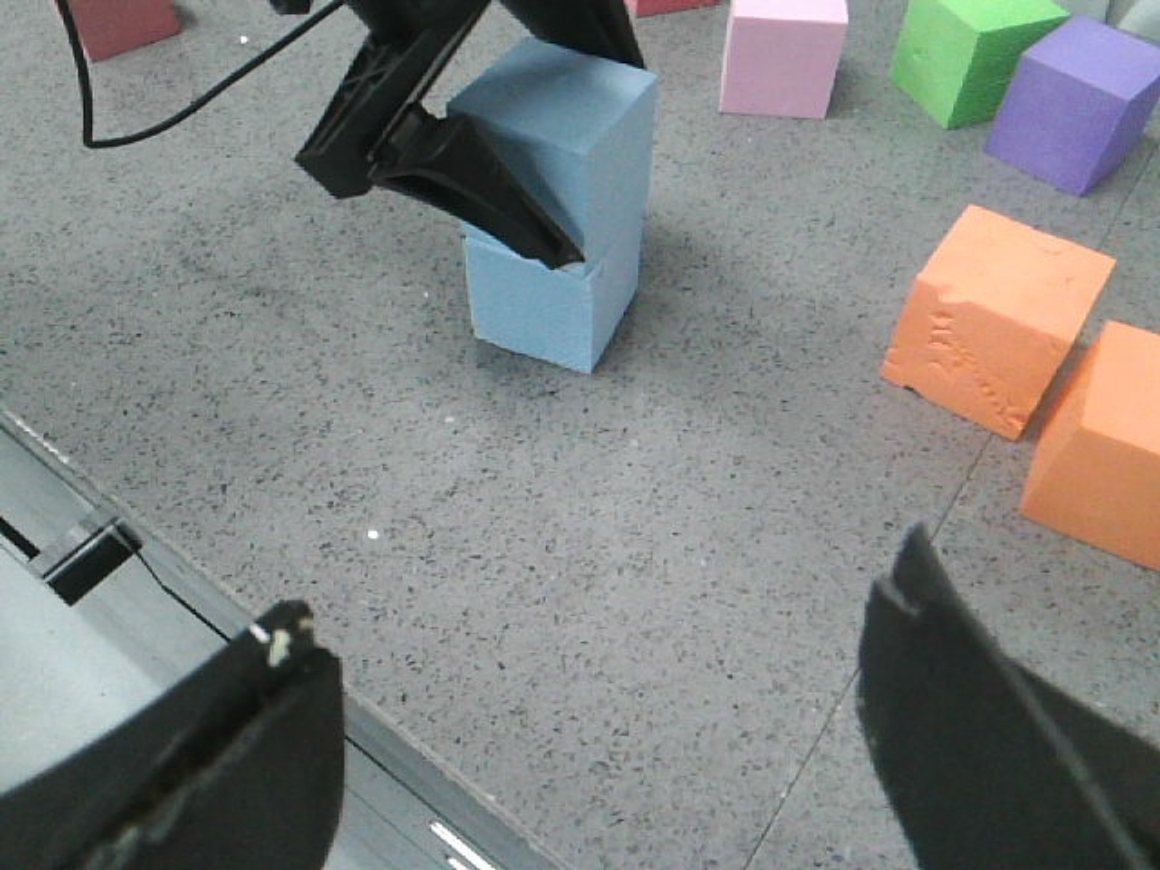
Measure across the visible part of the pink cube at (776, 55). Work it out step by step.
Actual size: about 6.3 cm
Opposite edges: (725, 52), (839, 60)
Size in the image = sqrt((839 - 725)^2 + (60 - 52)^2) = 114 px
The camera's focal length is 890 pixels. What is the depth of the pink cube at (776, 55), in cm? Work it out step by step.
Distance from the camera = focal length * actual size / size in the image = 890 * 6.3 / 114 = 49.2 cm
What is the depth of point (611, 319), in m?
0.407
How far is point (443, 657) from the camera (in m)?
0.320
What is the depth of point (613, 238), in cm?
36.7
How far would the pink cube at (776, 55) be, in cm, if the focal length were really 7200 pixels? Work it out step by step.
Distance from the camera = focal length * actual size / size in the image = 7200 * 6.3 / 114 = 397.9 cm
